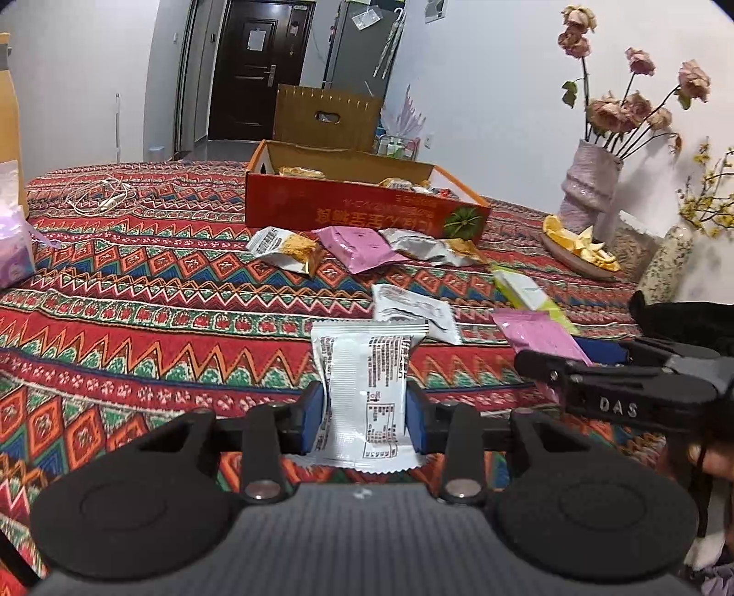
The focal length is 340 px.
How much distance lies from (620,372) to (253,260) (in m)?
0.328

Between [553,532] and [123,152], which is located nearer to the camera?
[553,532]

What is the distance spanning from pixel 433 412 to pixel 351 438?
0.044 metres

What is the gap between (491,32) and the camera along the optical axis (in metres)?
1.142

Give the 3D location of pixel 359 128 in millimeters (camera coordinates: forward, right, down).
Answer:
(1155, -22, -659)

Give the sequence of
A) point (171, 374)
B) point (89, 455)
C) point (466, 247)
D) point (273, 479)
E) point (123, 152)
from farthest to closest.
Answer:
point (123, 152), point (466, 247), point (171, 374), point (89, 455), point (273, 479)

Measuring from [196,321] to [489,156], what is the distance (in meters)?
1.388

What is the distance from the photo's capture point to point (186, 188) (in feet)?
1.563

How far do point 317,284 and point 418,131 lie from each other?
202.3cm

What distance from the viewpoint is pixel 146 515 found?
1.68 inches

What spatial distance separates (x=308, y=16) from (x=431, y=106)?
10.369 feet

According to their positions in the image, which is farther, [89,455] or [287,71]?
[287,71]

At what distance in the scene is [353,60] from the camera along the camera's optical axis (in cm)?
242.0

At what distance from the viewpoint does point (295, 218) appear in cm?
40.1

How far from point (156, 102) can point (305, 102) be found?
2053 millimetres

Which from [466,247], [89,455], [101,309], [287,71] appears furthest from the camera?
[287,71]

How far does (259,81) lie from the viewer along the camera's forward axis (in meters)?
3.686

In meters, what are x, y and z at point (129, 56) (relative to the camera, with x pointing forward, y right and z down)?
(1.569, -1.760, -1.859)

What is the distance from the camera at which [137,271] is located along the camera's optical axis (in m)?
0.281

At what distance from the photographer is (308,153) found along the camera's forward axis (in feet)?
1.824

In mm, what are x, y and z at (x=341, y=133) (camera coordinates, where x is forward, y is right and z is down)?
(1149, -89, -632)

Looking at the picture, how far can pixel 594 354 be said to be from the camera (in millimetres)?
221

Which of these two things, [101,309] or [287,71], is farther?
[287,71]
